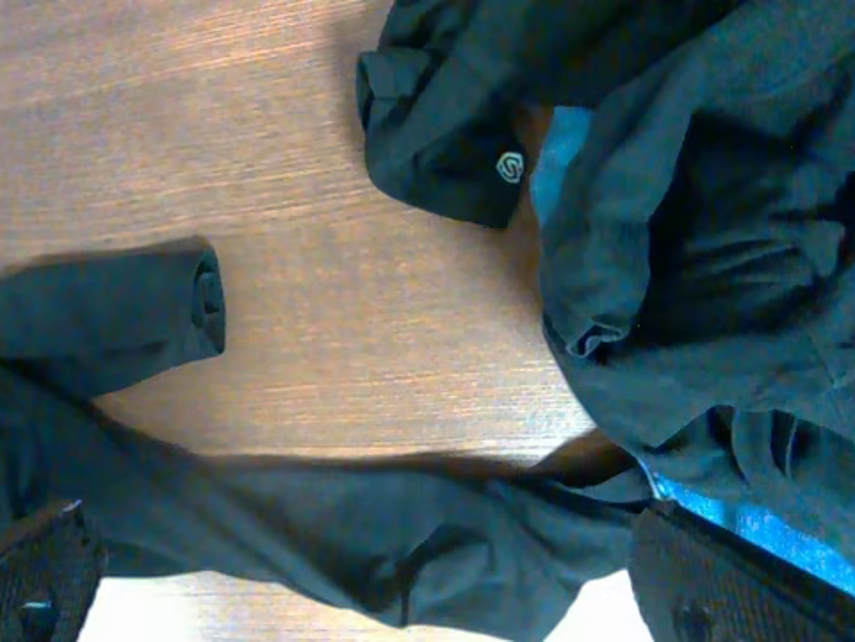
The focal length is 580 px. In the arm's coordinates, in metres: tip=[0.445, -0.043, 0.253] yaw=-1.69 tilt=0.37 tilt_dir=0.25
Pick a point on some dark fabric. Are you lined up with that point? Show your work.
Dark fabric: at (743, 229)
Spot straight below the gripper: (426, 343)
Gap right in the picture ~ 0.120 m
Gap up in the picture ~ 0.059 m
Picture right, in the arm's axes = (cos(yaw), sin(yaw)) = (cos(-1.69), sin(-1.69)) = (-0.119, -0.993)
Picture up, in the arm's axes = (-sin(yaw), cos(yaw)) = (0.993, -0.119)
Move = gap right * picture right + gap up * picture up = 0.120 * (-0.119, -0.993) + 0.059 * (0.993, -0.119) = (0.044, -0.126) m
Goal = tip + move = (0.445, -0.043) + (0.044, -0.126) = (0.489, -0.169) m
Length of the move = sqrt(0.044**2 + (-0.126)**2) = 0.133 m
Lined up (within 0.02 m)? 0.133 >= 0.02, so no
